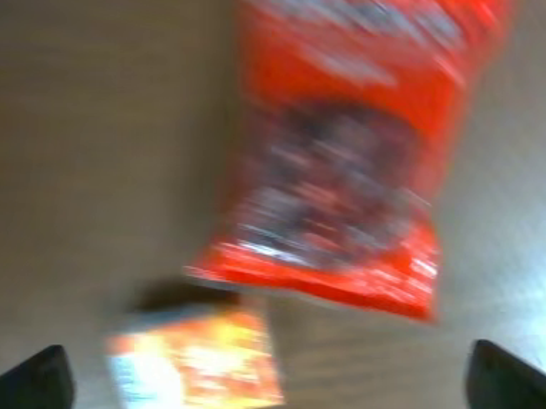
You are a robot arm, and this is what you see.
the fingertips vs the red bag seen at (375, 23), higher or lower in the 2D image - Lower
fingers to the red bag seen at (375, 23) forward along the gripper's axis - 14.5 cm
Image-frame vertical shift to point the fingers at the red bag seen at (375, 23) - Up
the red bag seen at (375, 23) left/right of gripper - Right
